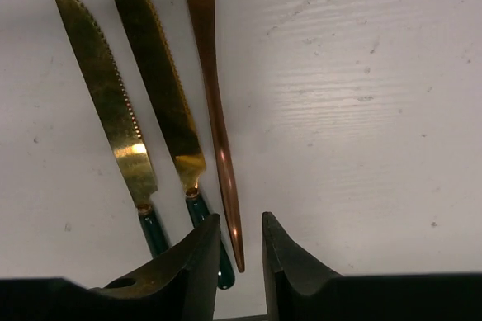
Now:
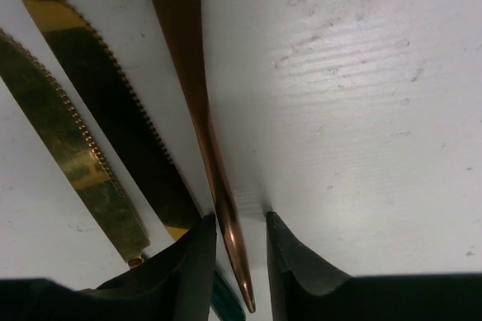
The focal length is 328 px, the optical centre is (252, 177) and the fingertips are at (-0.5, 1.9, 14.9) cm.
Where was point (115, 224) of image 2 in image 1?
[132, 167]
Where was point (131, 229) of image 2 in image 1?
[144, 174]
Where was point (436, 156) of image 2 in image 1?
[395, 121]
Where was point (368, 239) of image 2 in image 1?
[344, 202]
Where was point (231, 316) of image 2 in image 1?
[222, 272]
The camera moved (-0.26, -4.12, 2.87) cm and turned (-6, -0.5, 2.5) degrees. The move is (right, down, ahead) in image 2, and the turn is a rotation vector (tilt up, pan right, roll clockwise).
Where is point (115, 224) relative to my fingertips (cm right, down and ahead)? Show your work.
Same point in image 1: (132, 167)
Lens distortion: small
With the camera's turn undone = (132, 167) rotated by (6, 0.5, -2.5) degrees = (133, 138)
Shift in y = 138 − 224 = -86 px
Pixels from centre = 138 − 177 = -39 px
Depth = (focal length × move down − pixels from centre × move ahead) ÷ shift = (328 × (-4.12) − (-39) × 2.87) ÷ (-86) = (-1351.36 − (-111.93)) ÷ (-86) = -1239.43 ÷ (-86) = 14.4 cm
Right of the camera = (x − centre x) × depth ÷ focal length = (115 − 252) × 14.4 ÷ 328 = -6.0 cm
Down from the camera = (y − centre y) × depth ÷ focal length = (224 − 177) × 14.4 ÷ 328 = 2.1 cm
Offset = (right, down, depth) − fingertips = (-6.0, 2.1, 14.4) − (-0.5, 1.9, 14.9) = (-5.5, 0.2, -0.5) cm
Would the fingertips close on that exact spot? no
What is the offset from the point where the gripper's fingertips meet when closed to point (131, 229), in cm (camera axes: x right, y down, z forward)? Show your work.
Same point in image 1: (144, 174)
Lens distortion: small
With the camera's turn undone = (144, 174) rotated by (6, 0.5, -2.5) degrees = (146, 144)
Shift in y = 144 − 229 = -85 px
Pixels from centre = 144 − 177 = -33 px
Depth = (focal length × move down − pixels from centre × move ahead) ÷ shift = (328 × (-4.12) − (-33) × 2.87) ÷ (-85) = (-1351.36 − (-94.71)) ÷ (-85) = -1256.65 ÷ (-85) = 14.8 cm
Right of the camera = (x − centre x) × depth ÷ focal length = (131 − 252) × 14.8 ÷ 328 = -5.5 cm
Down from the camera = (y − centre y) × depth ÷ focal length = (229 − 177) × 14.8 ÷ 328 = 2.3 cm
Offset = (right, down, depth) − fingertips = (-5.5, 2.3, 14.8) − (-0.5, 1.9, 14.9) = (-5.0, 0.4, -0.1) cm
Would the fingertips close on that exact spot? maybe
